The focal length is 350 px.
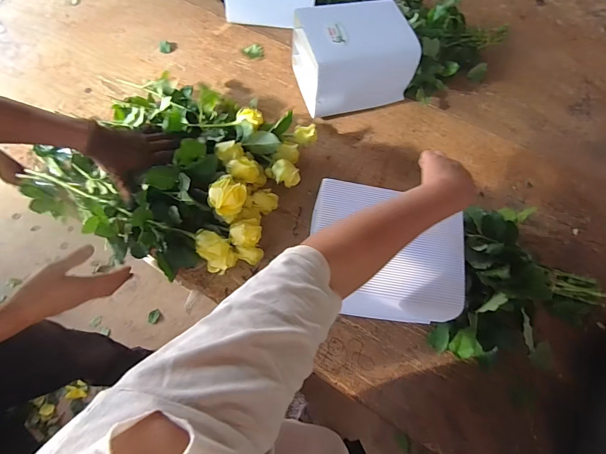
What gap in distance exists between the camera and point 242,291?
26.0 centimetres

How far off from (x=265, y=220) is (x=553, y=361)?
1.704 feet

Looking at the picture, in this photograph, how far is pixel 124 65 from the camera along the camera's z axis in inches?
34.07

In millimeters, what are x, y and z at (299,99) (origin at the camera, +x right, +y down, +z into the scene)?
(-7, -288, 786)

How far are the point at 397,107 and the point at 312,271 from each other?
0.592 meters

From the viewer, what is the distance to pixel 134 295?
1485 mm

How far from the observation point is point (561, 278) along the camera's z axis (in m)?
0.522

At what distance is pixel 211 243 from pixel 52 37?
78.7 centimetres

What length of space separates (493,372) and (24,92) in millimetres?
1137

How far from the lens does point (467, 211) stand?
0.535 metres

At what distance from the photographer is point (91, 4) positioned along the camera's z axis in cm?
95.9

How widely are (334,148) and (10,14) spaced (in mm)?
958

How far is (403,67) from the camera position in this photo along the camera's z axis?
69.1 centimetres

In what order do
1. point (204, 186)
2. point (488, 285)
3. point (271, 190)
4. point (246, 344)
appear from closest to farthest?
point (246, 344), point (488, 285), point (204, 186), point (271, 190)

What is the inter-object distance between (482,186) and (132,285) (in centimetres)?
136.8

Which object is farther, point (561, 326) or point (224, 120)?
point (224, 120)

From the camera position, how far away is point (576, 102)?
736mm

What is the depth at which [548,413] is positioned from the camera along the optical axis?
494 mm

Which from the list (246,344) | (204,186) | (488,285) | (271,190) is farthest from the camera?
(271,190)

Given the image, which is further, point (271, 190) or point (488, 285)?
point (271, 190)

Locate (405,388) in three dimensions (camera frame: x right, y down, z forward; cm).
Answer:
(15.6, 24.4, 52.6)

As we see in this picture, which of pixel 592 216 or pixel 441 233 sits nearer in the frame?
pixel 441 233

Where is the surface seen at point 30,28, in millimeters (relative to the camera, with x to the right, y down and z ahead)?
(-703, -515, 928)
